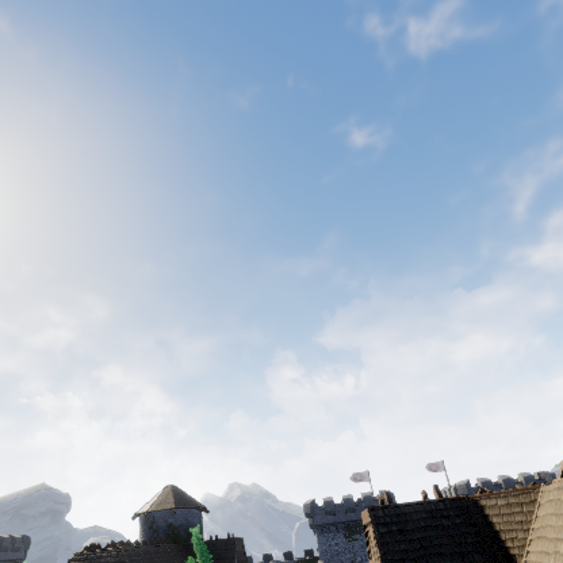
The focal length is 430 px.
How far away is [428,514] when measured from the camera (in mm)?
12569

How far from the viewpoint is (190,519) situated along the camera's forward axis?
34.1m

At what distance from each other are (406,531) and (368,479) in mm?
58152

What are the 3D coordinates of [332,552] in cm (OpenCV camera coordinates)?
(630, 3495, 5217)

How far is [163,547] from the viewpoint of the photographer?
28823 millimetres

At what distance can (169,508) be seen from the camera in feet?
110

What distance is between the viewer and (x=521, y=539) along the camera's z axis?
11.2 meters

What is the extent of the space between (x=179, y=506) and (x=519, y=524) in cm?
2978

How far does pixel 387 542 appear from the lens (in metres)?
12.0

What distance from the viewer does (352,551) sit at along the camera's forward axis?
5213 cm

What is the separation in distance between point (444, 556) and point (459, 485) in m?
50.9

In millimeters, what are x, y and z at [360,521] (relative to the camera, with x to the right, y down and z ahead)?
(9989, 31339, 53524)

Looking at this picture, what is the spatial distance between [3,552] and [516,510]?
64.5 metres

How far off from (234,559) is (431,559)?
85.4 ft

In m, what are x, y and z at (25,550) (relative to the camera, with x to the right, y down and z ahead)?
(-36.12, 37.88, 53.64)

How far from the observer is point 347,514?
177 ft

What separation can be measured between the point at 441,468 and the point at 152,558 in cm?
5158

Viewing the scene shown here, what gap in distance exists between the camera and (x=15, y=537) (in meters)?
52.1
